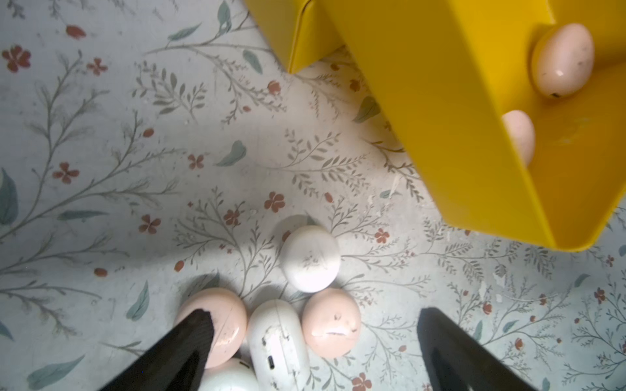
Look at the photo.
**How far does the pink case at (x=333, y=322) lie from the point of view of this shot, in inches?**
approximately 6.7 in

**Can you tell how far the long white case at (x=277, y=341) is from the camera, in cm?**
approximately 15.6 cm

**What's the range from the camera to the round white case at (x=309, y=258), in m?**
approximately 0.167 m

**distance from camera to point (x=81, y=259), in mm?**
approximately 151 mm

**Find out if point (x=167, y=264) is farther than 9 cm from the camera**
yes

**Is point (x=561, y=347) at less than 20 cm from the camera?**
no

